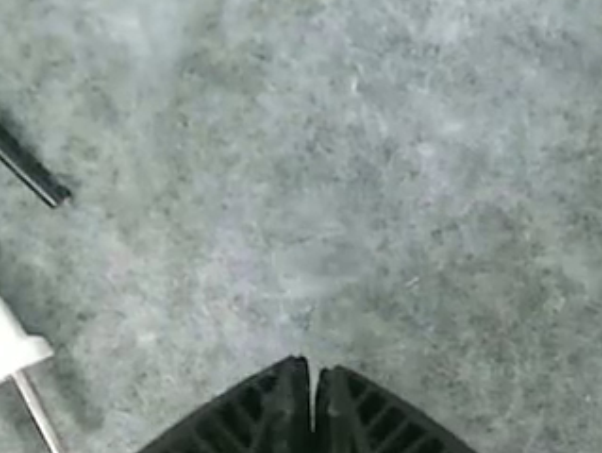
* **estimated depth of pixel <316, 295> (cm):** 15
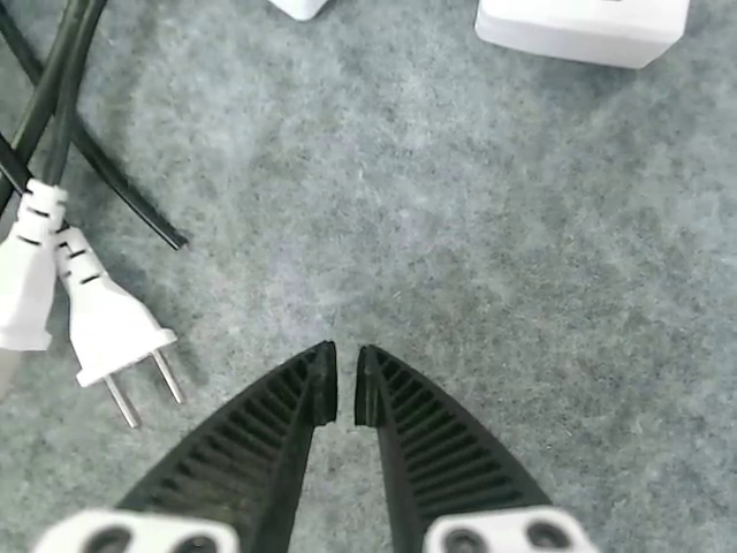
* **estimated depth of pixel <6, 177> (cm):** 13
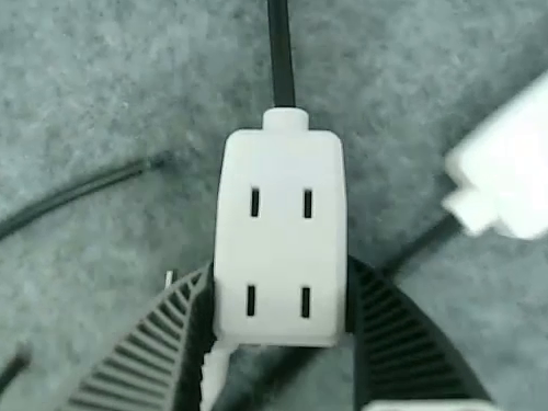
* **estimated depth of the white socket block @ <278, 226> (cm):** 11
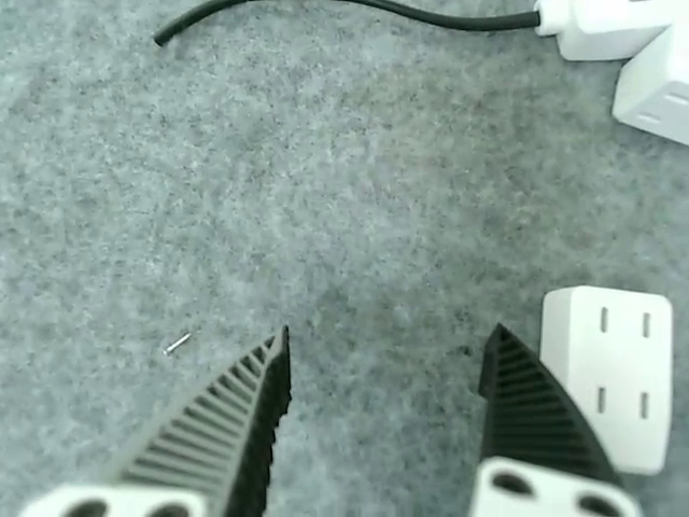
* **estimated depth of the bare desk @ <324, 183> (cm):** 16
